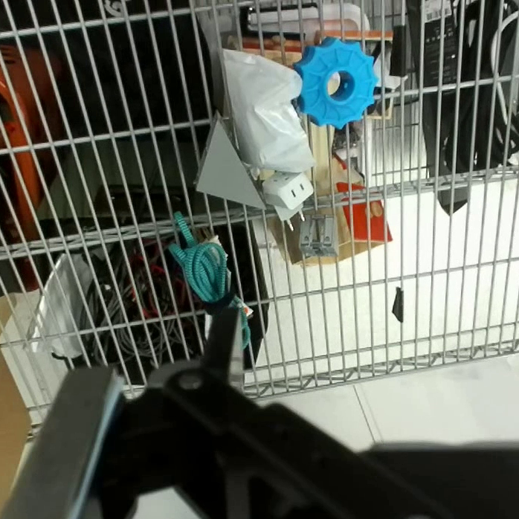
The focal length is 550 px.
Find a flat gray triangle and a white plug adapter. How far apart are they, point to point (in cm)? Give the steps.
Flat gray triangle: at (226, 172), depth ≈ 53.9 cm
White plug adapter: at (289, 192), depth ≈ 55.7 cm
Offset across the image ≈ 6.4 cm
Depth offset = 55.7 - 53.9 = 1.8 cm
Straight-line distance = √(offset across the image² + depth offset²) = √(6.4² + 1.8²) = 6.6 cm
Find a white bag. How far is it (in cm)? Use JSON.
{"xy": [263, 112], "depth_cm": 50.1}
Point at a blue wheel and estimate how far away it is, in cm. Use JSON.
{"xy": [337, 81], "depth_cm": 52.4}
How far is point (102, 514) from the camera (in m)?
0.093
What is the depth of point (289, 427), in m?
0.092
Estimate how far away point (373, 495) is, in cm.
7.4
